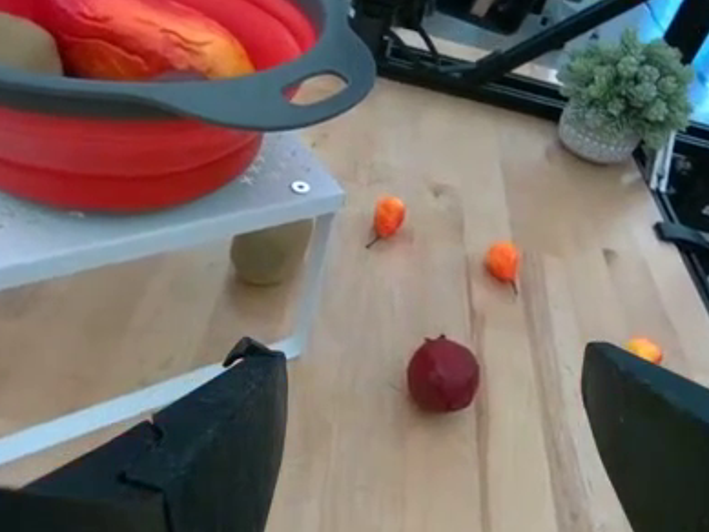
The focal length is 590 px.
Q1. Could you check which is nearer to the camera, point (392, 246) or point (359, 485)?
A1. point (359, 485)

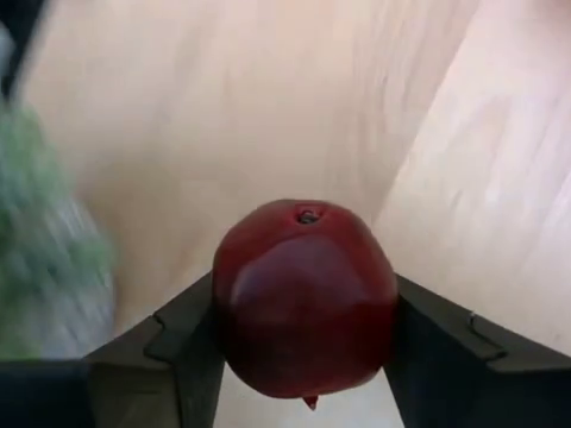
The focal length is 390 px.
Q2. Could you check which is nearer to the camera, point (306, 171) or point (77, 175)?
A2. point (306, 171)

